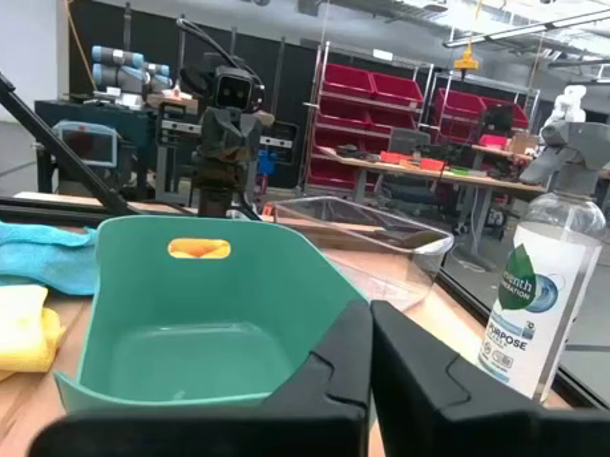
the teal tub located at (200, 312) left or right of hand = left
gripper advance to level with the teal tub located at (200, 312) = 28.9 centimeters
